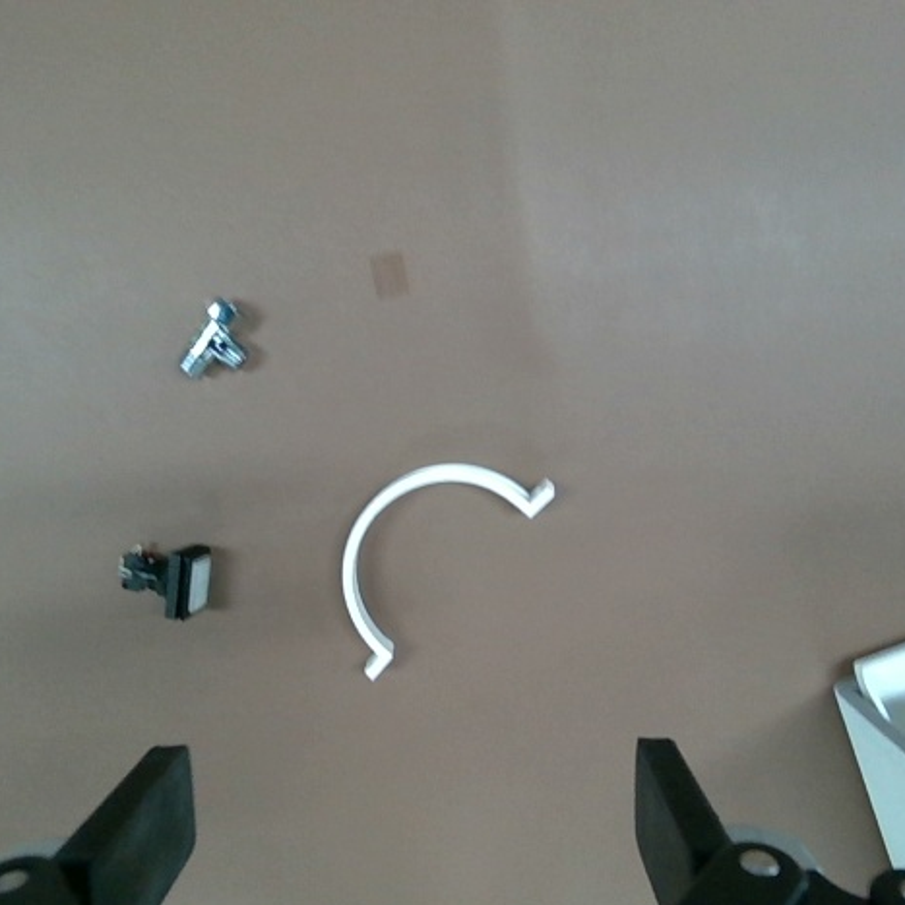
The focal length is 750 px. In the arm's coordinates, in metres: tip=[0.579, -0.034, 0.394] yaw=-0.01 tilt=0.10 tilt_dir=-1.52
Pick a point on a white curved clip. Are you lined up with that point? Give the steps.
White curved clip: at (452, 473)
Where the gripper would land: (447, 459)
Gap right in the picture: about 0.003 m
Gap up in the picture: about -0.009 m
Picture right, in the arm's axes = (cos(yaw), sin(yaw)) = (cos(-0.01), sin(-0.01)) = (1.000, -0.010)
Picture up, in the arm's axes = (-sin(yaw), cos(yaw)) = (0.010, 1.000)
Move = gap right * picture right + gap up * picture up = 0.003 * (1.000, -0.010) + (-0.009) * (0.010, 1.000) = (0.003, -0.009) m
Target = tip + move = (0.579, -0.034) + (0.003, -0.009) = (0.582, -0.043) m
Distance to move = sqrt(0.003^2 + (-0.009)^2) = 0.009 m
Lined up (within 0.02 m)? 0.009 < 0.02, so yes
